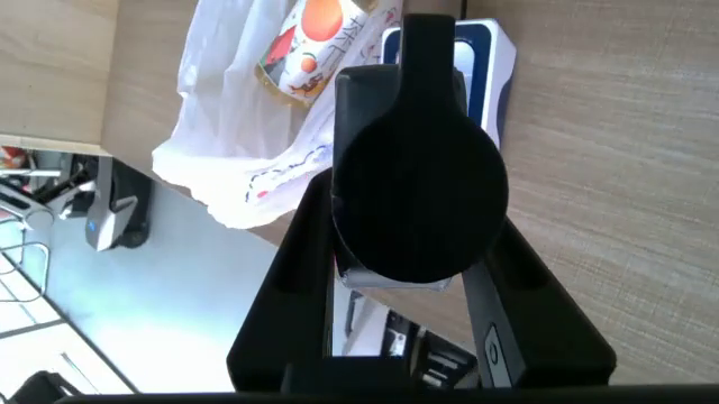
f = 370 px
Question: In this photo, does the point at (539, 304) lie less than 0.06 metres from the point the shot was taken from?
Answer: no

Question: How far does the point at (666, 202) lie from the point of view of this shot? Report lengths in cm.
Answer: 24.8 centimetres from the camera.

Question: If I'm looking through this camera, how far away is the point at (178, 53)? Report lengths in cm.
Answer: About 55.3 centimetres.

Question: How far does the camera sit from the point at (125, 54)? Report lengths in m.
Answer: I'd say 0.635 metres.

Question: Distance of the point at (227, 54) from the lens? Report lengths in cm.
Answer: 39.4 centimetres or so.

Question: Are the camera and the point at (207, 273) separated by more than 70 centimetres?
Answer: yes

